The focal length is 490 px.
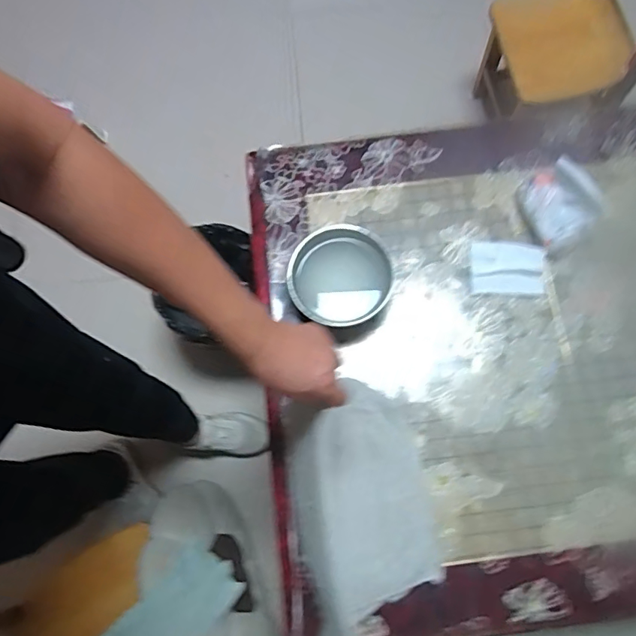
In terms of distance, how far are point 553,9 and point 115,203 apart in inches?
50.58

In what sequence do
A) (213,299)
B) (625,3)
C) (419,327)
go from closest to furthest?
(213,299)
(419,327)
(625,3)

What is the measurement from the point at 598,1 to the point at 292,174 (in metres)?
0.947

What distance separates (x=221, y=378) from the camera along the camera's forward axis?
1201 millimetres

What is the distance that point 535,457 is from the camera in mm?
697

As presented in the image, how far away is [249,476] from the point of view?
1157 mm

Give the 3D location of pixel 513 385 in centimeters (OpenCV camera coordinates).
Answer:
(30.2, 10.5, 72.9)

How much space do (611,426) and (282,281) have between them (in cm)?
56.1

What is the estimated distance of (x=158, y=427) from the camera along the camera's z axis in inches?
38.45

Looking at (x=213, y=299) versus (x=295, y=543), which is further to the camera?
(x=295, y=543)

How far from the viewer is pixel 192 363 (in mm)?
1185

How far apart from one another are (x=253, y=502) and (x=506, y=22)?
4.332 ft

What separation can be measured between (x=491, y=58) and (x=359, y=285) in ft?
3.230

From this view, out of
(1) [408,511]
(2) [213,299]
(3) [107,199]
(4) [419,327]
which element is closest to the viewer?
(3) [107,199]

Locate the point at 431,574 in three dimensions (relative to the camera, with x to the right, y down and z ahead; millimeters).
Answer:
(158, 358, 651)

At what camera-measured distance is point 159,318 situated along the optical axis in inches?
39.73

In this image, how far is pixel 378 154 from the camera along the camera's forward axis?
2.802 ft

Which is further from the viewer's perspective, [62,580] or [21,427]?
[62,580]

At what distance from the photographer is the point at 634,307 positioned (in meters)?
0.747

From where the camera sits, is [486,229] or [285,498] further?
[486,229]

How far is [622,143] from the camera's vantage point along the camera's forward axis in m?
0.855

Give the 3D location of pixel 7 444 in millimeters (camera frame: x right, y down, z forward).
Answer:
(-445, 183, 724)

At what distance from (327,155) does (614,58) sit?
863 mm
